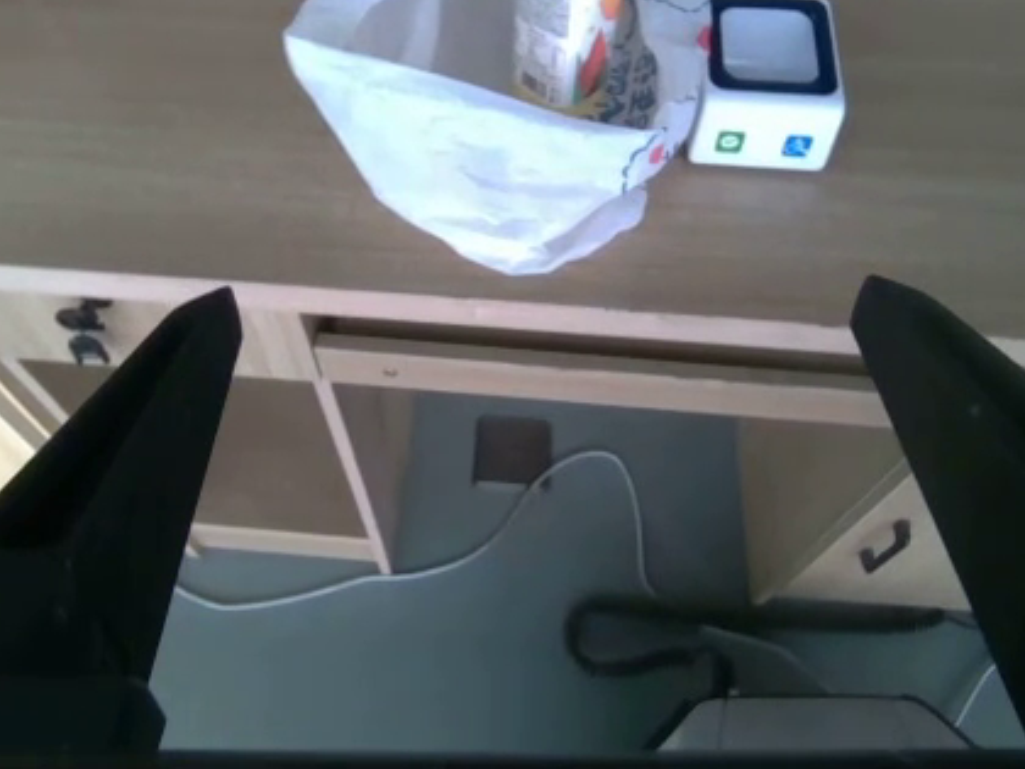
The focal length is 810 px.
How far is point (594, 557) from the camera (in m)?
1.14
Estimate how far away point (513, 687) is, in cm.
105.0
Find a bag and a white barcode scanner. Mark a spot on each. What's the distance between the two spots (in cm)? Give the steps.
Bag: pixel (513, 179), depth ~ 46.9 cm
White barcode scanner: pixel (769, 120), depth ~ 53.0 cm
Gap across the image ~ 18.0 cm
Depth gap = 53.0 - 46.9 = 6.1 cm
Straight-line distance = sqrt(gap across the image**2 + depth gap**2) = sqrt(18.0**2 + 6.1**2) = 19.0 cm
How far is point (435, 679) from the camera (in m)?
1.06
